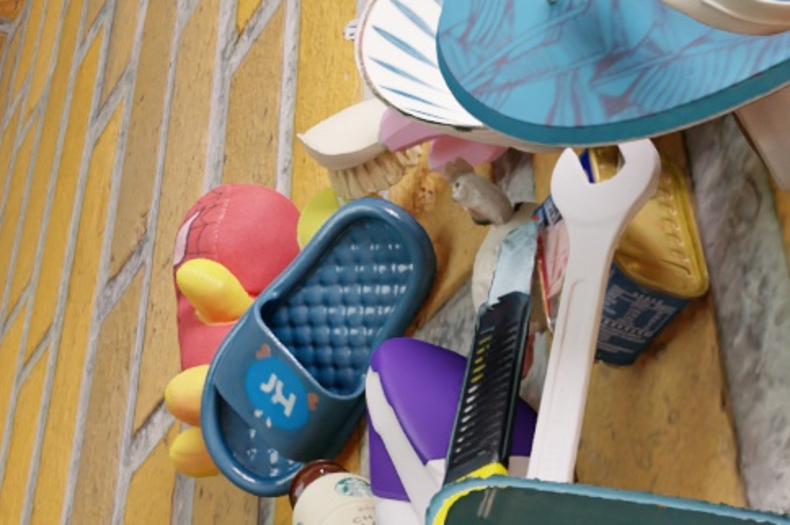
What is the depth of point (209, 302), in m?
1.019
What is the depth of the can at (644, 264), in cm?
68.8
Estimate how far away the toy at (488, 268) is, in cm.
73.9
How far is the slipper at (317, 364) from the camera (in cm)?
92.5
